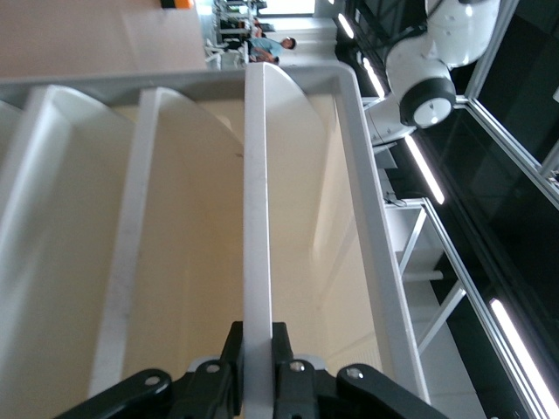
- Checking: how far is the spot at pixel <7, 130> from my camera right now? Reply in plain English.
- It's 0.232 metres away.
- Checking: how far is the spot at pixel <458, 32> from my camera right now? Reply in plain English.
- It's 0.465 metres away.
- Checking: how far is the spot at pixel <349, 206> from my camera right now? Reply in plain English.
- It's 0.233 metres away.
- Checking: how far is the spot at pixel <87, 316> from my camera right now? Reply in plain English.
- It's 0.220 metres away.
- Checking: how far is the spot at pixel <465, 39> from my camera right now? Reply in plain English.
- It's 0.471 metres away.
- Checking: how far is the spot at pixel <143, 15> from my camera right now? Reply in plain English.
- It's 0.657 metres away.
- what depth is the spot at pixel <165, 399> at
Reply in plain English.
- Maybe 0.108 metres.
